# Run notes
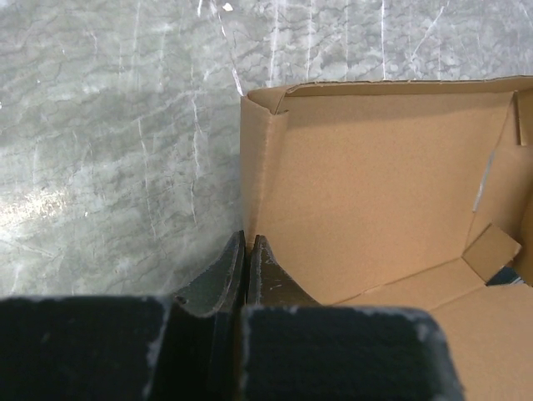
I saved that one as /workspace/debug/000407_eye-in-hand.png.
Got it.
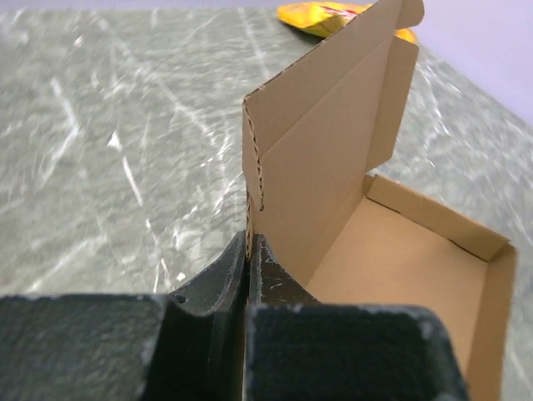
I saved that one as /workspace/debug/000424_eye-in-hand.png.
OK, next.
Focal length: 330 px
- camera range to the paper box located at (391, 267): 11.3 in
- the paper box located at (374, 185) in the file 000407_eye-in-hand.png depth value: 7.1 in
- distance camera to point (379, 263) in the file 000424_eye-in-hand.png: 11.4 in
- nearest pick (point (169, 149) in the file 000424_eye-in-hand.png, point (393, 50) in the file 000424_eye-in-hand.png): point (393, 50) in the file 000424_eye-in-hand.png
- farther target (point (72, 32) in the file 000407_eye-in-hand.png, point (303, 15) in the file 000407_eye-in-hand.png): point (303, 15) in the file 000407_eye-in-hand.png
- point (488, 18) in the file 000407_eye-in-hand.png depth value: 14.5 in
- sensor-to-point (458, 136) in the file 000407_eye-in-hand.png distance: 7.5 in
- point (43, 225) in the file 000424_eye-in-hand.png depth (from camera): 10.0 in
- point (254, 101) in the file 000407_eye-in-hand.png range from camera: 4.7 in
